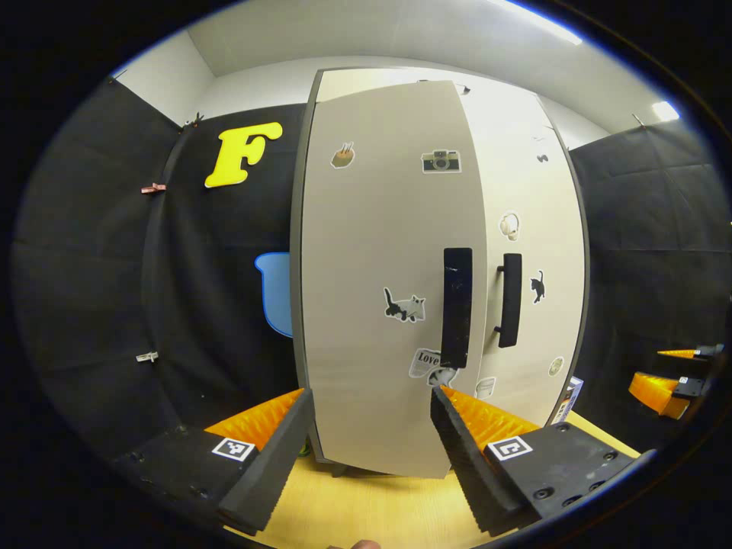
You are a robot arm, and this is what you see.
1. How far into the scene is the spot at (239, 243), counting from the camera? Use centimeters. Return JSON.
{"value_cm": 69.4}
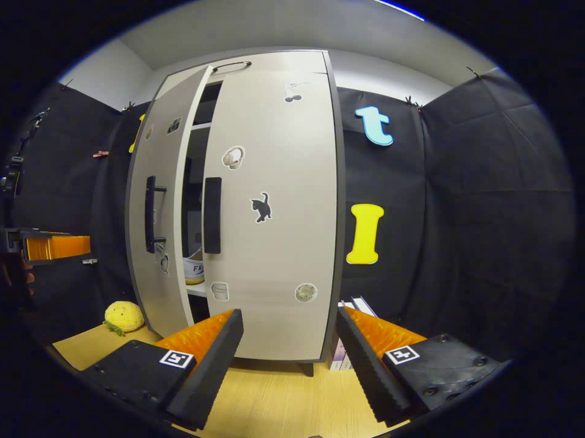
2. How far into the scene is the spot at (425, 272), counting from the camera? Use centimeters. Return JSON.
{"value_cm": 80.1}
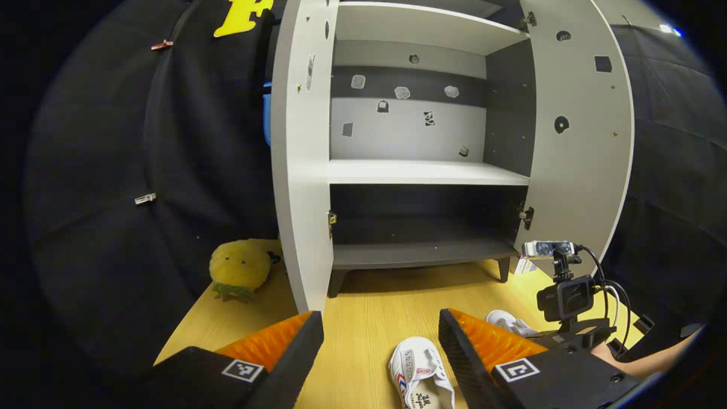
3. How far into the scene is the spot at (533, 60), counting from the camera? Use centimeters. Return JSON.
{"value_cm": 37.2}
